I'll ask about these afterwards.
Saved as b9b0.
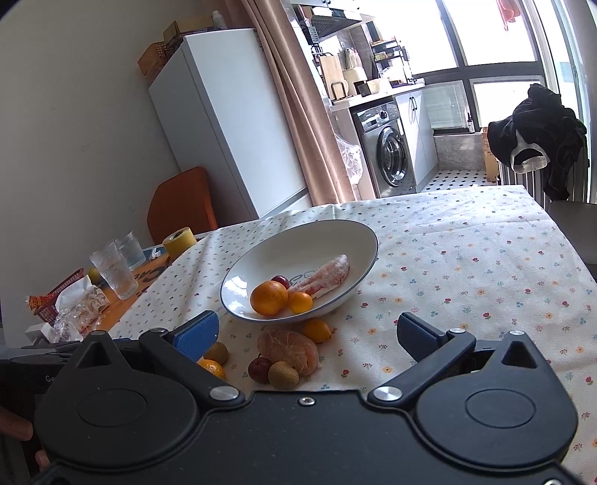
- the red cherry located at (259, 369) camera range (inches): 9.4
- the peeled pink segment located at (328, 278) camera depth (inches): 12.5
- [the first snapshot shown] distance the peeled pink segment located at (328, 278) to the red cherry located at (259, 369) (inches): 5.1
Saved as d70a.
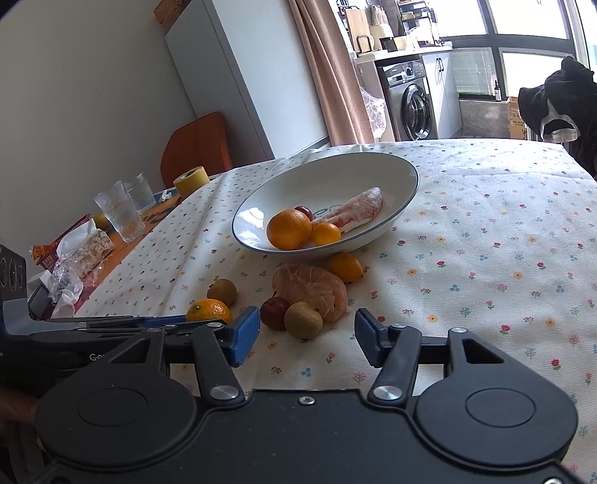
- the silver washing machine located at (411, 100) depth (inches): 61.6
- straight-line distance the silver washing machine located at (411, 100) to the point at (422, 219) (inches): 67.0
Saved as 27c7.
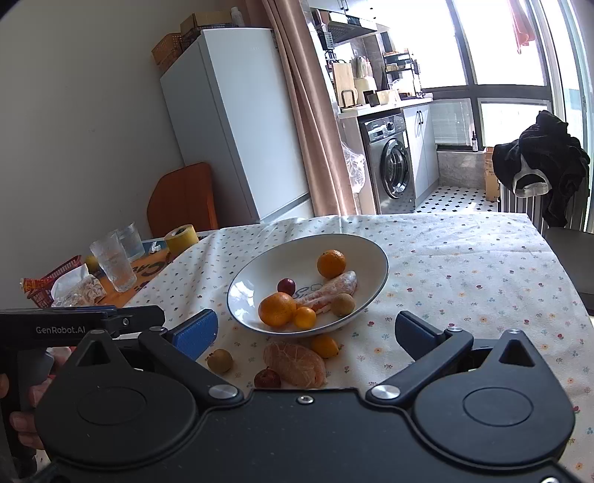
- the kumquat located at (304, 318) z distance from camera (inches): 11.6
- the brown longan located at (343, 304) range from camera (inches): 11.5
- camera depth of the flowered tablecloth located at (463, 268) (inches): 12.8
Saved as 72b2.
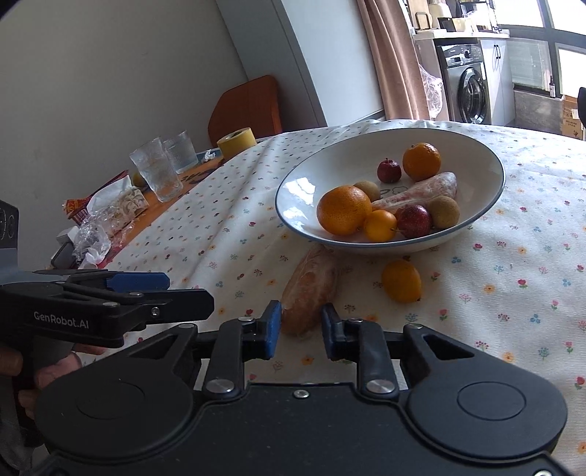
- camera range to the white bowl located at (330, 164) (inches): 11.7
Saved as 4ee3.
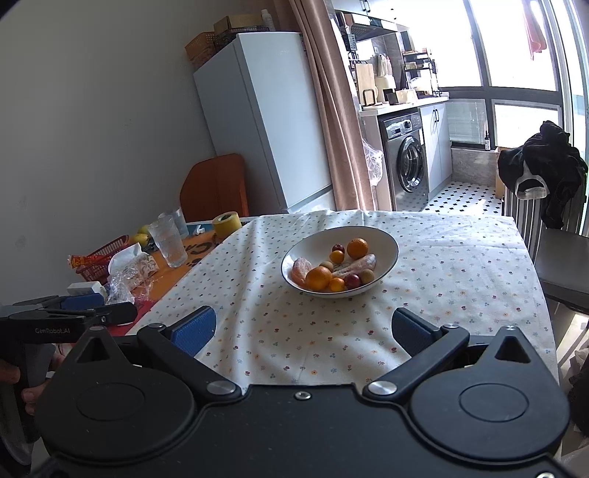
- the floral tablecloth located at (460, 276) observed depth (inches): 15.5
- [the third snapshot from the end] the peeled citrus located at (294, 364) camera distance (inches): 9.7
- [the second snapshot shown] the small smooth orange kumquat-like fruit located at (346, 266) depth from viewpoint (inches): 8.6
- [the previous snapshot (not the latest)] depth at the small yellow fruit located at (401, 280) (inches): 6.2
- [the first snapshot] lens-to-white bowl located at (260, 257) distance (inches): 16.2
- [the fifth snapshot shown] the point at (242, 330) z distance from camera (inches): 16.0
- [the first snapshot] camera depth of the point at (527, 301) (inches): 7.9
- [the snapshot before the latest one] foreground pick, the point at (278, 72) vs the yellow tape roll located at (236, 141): yellow tape roll located at (236, 141)
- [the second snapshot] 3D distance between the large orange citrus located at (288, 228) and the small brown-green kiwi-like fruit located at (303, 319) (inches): 3.9
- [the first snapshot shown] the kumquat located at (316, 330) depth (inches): 10.3
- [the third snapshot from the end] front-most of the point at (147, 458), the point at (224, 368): point at (147, 458)
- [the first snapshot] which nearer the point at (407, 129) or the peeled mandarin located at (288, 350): peeled mandarin located at (288, 350)
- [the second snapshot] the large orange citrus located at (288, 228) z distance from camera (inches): 10.2
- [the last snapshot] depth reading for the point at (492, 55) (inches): 63.8
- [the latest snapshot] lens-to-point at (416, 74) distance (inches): 89.6
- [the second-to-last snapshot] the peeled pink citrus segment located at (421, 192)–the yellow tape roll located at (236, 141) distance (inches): 17.2
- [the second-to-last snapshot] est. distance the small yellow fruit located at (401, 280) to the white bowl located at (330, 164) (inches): 7.1
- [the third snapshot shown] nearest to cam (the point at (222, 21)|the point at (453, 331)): point at (453, 331)
